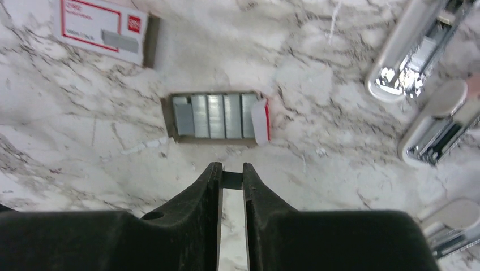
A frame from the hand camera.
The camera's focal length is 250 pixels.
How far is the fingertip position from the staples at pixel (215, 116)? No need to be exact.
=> 2 inches.
